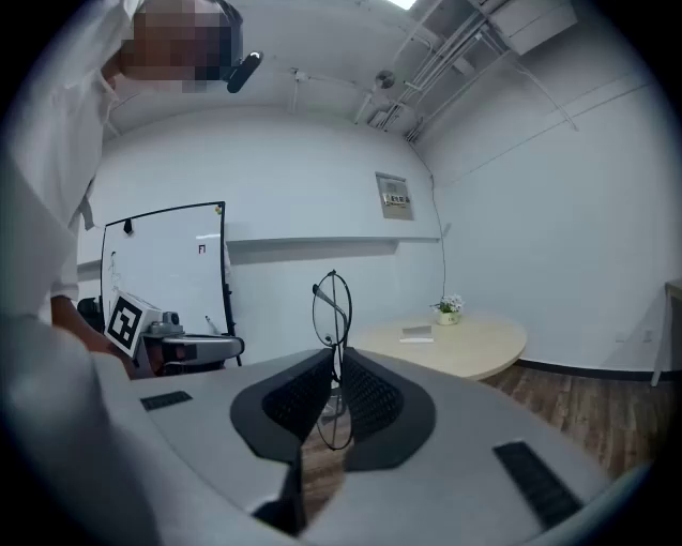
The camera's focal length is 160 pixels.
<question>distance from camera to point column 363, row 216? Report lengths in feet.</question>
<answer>4.9 ft</answer>
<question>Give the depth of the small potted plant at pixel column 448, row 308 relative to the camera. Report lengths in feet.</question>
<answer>2.9 ft</answer>
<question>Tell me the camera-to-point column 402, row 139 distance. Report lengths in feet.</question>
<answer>6.3 ft</answer>
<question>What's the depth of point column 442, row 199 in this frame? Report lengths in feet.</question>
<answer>6.0 ft</answer>
